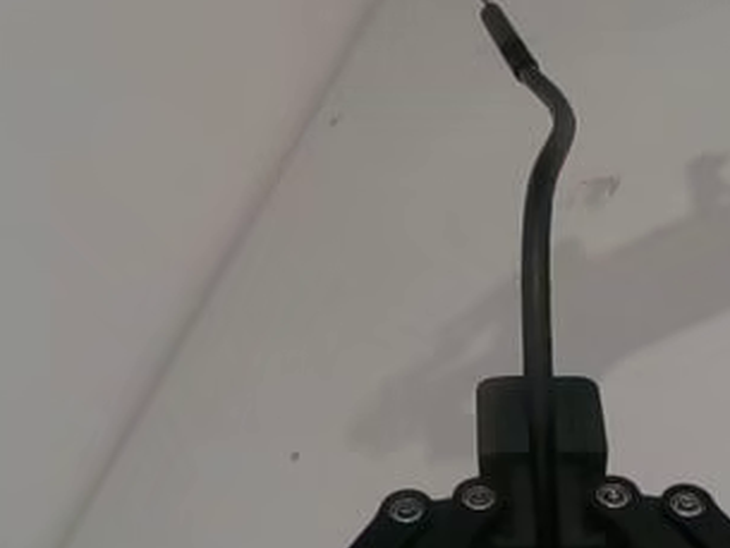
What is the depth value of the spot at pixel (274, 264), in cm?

Roughly 63.6 cm.

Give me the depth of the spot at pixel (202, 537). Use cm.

Its depth is about 48.1 cm.

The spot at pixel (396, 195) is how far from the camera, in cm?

The spot at pixel (396, 195) sits about 60.0 cm away.

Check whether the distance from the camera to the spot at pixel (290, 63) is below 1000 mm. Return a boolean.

True

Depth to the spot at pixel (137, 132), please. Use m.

That's 0.675 m.

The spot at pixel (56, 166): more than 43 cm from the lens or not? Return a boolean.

True

